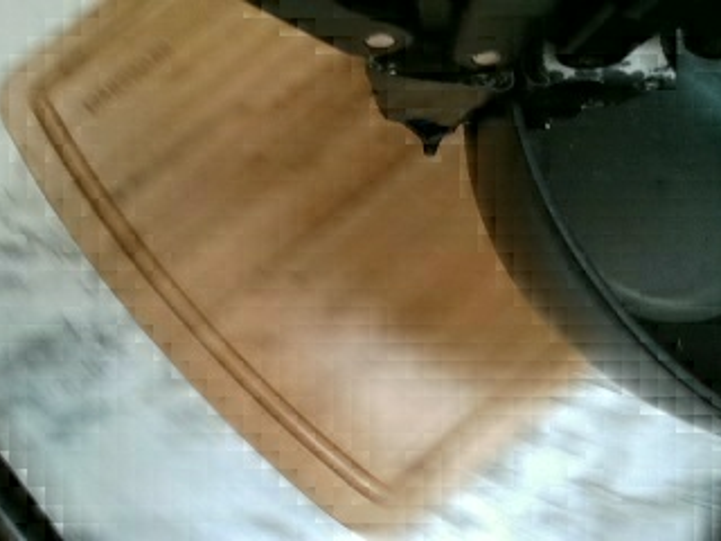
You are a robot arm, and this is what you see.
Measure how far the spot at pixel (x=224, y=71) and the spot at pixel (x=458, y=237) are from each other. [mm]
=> 138 millimetres
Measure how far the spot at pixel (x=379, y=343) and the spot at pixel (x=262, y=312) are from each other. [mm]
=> 57 millimetres
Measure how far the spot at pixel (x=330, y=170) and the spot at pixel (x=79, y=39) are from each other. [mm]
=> 134 millimetres
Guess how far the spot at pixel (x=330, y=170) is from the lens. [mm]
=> 331 millimetres
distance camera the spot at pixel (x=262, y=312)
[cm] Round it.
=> 32 centimetres
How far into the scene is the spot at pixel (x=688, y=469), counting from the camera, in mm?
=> 357 millimetres
